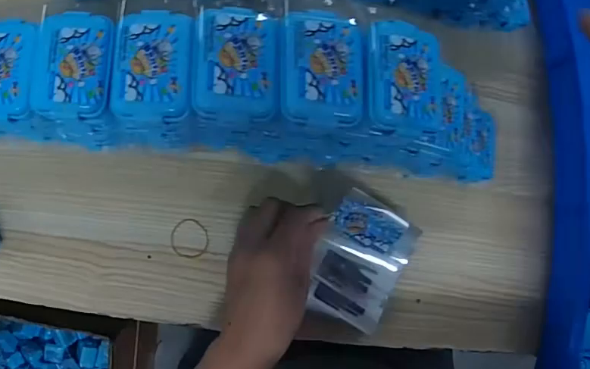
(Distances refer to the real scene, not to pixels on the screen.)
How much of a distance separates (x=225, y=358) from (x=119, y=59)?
0.663ft

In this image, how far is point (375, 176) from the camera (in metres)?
0.409

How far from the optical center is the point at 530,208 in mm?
433

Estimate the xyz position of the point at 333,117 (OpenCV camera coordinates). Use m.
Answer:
(0.020, -0.033, 0.228)

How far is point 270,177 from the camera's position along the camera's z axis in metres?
0.398

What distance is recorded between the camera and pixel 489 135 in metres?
0.373

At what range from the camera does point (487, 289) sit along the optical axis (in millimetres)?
421

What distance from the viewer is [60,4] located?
40.1cm

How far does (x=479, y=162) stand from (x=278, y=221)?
0.592 feet

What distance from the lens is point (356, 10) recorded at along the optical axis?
16.50 inches

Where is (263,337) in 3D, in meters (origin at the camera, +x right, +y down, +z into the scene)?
(-0.018, 0.100, 0.296)

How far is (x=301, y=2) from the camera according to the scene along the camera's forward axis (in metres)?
0.406

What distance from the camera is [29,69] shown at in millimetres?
214

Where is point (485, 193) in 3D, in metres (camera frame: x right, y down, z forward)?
(0.187, 0.004, 0.427)
